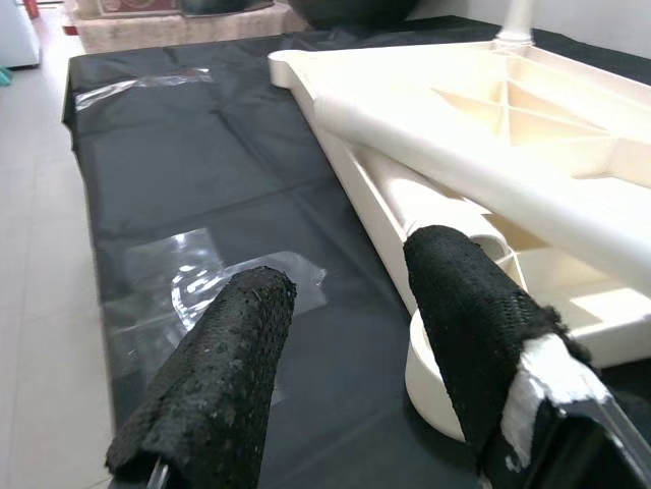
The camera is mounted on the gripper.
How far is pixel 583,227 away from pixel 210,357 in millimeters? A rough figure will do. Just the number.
176
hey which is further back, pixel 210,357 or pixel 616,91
pixel 616,91
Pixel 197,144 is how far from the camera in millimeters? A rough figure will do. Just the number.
371
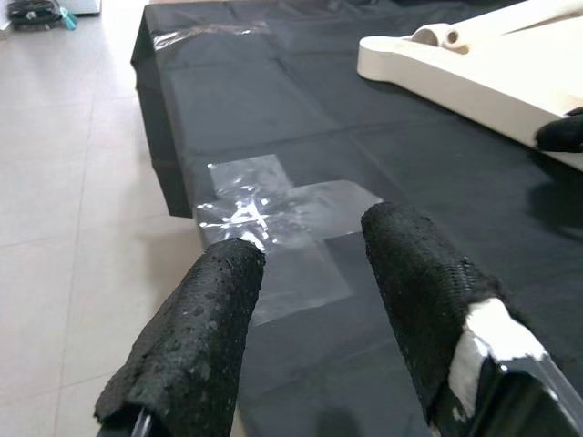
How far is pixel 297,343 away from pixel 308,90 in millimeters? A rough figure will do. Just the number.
285
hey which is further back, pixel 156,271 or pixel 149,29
pixel 156,271
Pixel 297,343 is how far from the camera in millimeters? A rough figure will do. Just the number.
174
